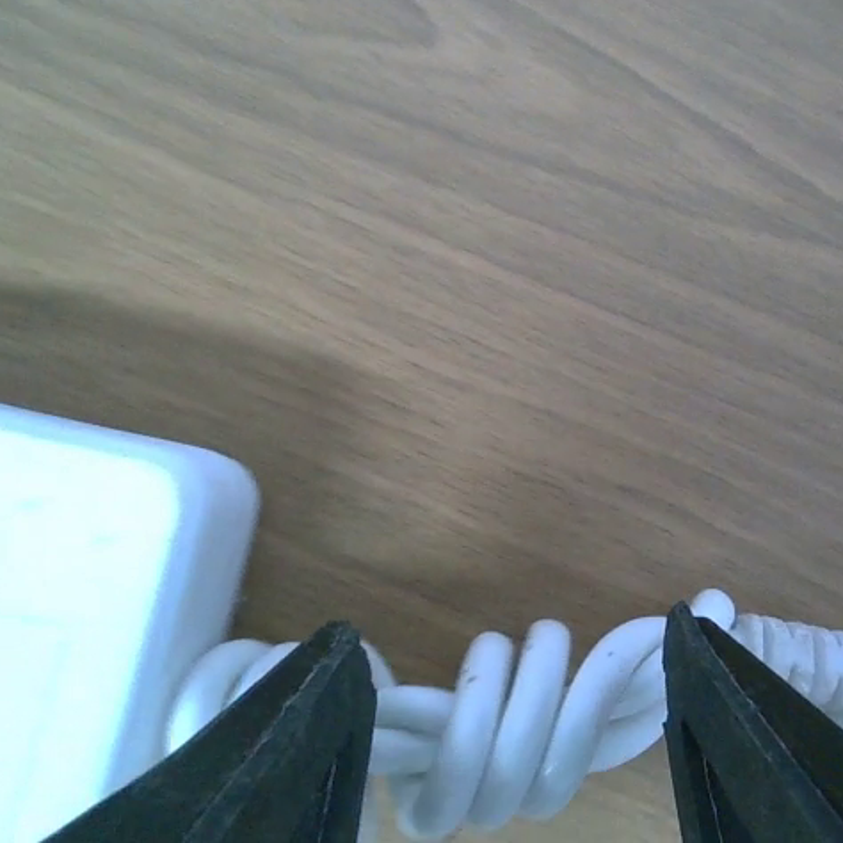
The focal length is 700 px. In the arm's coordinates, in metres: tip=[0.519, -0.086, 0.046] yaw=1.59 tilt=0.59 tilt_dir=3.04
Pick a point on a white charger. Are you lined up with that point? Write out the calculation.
White charger: pixel (98, 541)
Where the gripper would land: (514, 646)
Gap right in the image ≈ -0.056 m
Gap up in the image ≈ 0.017 m
Image right, in the arm's axes = (cos(yaw), sin(yaw)) = (cos(1.59), sin(1.59)) = (-0.019, 1.000)
Image up, in the arm's axes = (-sin(yaw), cos(yaw)) = (-1.000, -0.019)
Move = gap right × image right + gap up × image up = -0.056 × (-0.019, 1.000) + 0.017 × (-1.000, -0.019) = (-0.016, -0.056) m
New position = tip + move = (0.519, -0.086) + (-0.016, -0.056) = (0.503, -0.142) m
Length of the move = √((-0.016)² + (-0.056)²) = 0.058 m
Lined up (within 0.02 m)? 0.058 ≥ 0.02, so no
